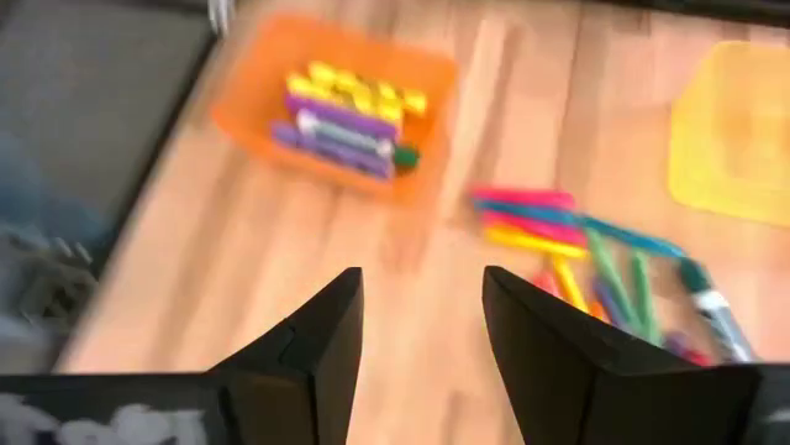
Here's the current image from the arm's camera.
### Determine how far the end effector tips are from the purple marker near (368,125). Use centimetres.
Roughly 28.6 cm

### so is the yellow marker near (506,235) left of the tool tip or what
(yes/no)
No

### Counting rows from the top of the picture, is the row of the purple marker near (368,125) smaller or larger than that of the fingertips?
Smaller

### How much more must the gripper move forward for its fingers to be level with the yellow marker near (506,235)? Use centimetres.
Roughly 21.8 cm

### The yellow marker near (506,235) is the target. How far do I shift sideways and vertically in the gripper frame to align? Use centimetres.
Right 8.6 cm / down 7.6 cm

